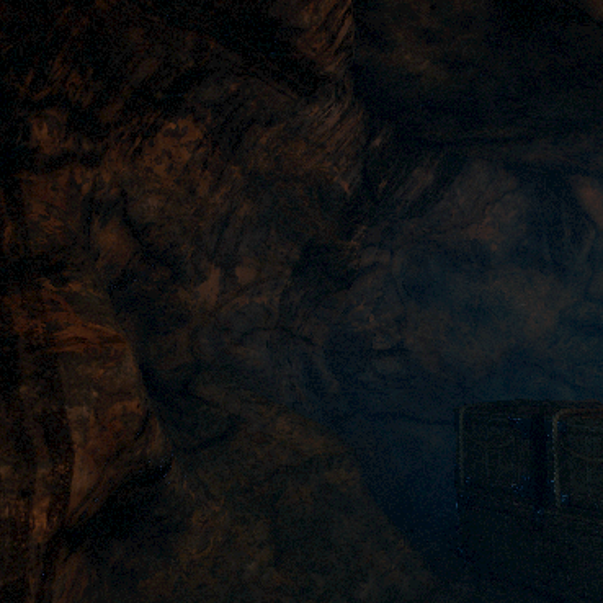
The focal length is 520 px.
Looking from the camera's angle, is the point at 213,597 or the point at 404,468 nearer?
the point at 213,597

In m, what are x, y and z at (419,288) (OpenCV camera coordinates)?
(2.04, -0.22, 8.84)

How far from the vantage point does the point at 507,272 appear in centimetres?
902

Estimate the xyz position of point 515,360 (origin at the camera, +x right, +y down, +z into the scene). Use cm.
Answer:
(392, 107, 921)

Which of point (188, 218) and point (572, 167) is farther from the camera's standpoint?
point (572, 167)

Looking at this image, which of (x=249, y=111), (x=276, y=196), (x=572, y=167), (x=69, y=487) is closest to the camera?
(x=69, y=487)

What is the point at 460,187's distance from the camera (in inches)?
302

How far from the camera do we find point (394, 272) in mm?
8173

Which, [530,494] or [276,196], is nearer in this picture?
[530,494]

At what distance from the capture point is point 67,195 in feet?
11.7

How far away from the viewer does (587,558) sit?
180 inches

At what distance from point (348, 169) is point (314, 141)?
2.57ft

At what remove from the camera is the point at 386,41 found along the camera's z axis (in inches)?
188

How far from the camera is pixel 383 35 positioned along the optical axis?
4.71 metres

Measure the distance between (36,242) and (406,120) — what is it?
4478 millimetres

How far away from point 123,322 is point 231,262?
54.7 inches

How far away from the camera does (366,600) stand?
4.53 meters

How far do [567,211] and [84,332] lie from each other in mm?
7916

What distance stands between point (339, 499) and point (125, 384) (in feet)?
9.74

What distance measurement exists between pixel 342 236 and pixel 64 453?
15.1 ft

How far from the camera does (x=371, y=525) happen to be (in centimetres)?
513

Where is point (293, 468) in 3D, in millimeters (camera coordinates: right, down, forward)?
(-66, 1687, 5292)

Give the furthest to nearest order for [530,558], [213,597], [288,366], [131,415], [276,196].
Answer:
[288,366] > [276,196] > [530,558] > [213,597] > [131,415]
